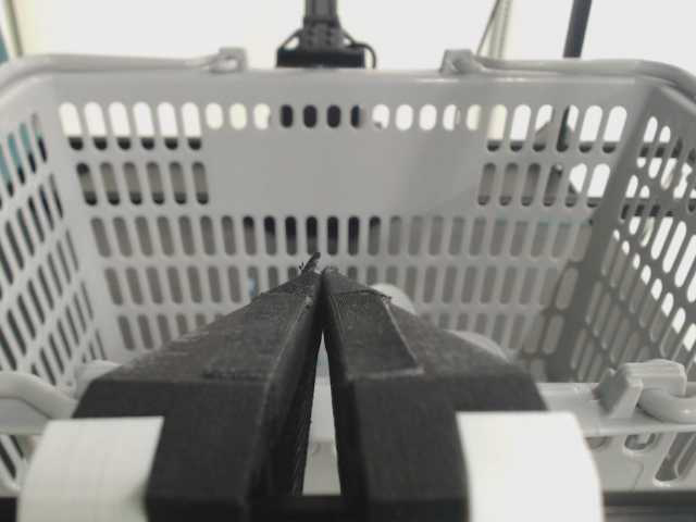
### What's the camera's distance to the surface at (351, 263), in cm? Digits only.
54.1

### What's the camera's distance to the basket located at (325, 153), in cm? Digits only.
50.0

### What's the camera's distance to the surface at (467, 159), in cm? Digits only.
50.4

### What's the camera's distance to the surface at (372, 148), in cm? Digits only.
49.8

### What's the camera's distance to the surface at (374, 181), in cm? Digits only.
51.2

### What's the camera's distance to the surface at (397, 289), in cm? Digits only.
53.6

